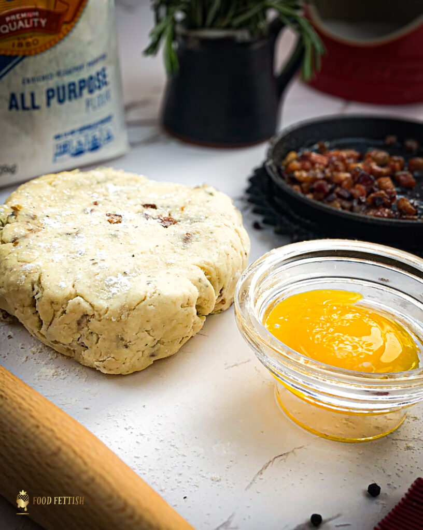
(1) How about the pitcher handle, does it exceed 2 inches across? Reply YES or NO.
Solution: NO
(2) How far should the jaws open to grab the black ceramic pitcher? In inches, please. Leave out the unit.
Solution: 4.2
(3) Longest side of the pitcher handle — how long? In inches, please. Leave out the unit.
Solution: 2.5
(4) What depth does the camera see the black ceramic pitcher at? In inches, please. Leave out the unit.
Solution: 26.5
